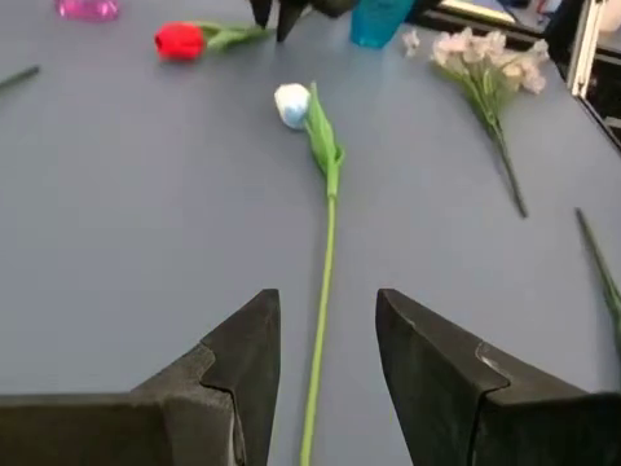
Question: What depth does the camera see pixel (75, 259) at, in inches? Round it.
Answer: 9 in

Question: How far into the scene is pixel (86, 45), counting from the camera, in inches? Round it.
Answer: 15 in

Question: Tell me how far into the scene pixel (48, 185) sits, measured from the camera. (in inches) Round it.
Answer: 10 in

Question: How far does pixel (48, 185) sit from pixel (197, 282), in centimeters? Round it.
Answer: 12 cm

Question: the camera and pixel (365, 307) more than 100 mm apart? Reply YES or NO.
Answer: YES

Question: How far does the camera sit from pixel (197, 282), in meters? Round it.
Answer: 0.24 m

